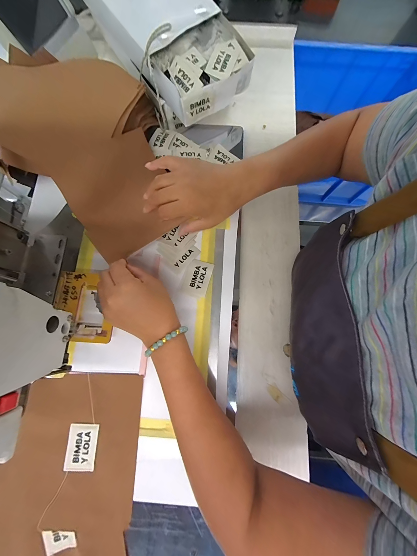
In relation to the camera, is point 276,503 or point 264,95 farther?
point 264,95

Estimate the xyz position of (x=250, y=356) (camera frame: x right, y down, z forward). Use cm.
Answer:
(7.1, 13.2, 32.3)

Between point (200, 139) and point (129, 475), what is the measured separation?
0.607 meters

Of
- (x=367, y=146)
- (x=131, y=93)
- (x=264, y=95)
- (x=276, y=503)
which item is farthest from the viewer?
(x=264, y=95)

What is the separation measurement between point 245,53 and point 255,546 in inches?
26.01

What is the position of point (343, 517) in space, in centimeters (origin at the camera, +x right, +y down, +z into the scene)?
(11.6, 20.6, 16.3)

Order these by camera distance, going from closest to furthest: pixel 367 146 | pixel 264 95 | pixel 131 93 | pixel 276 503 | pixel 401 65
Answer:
pixel 276 503
pixel 367 146
pixel 131 93
pixel 264 95
pixel 401 65

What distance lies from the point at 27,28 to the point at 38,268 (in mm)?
456

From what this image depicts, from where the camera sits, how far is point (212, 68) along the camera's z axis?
0.334 meters

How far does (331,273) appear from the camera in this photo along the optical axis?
222mm

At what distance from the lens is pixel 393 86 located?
0.579 meters

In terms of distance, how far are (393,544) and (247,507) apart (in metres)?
0.114

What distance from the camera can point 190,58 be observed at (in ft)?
1.107

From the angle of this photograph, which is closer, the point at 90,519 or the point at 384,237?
the point at 384,237

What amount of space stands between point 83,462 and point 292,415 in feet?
1.021

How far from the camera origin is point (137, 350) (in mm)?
318

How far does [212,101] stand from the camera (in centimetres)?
34.9

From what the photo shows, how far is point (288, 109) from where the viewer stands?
0.422m

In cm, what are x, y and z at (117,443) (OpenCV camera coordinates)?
(-13.1, 23.9, 27.8)

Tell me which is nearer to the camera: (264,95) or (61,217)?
(61,217)

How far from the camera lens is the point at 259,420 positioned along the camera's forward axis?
30.4cm

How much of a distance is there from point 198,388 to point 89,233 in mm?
291

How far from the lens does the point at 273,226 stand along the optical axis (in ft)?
1.216
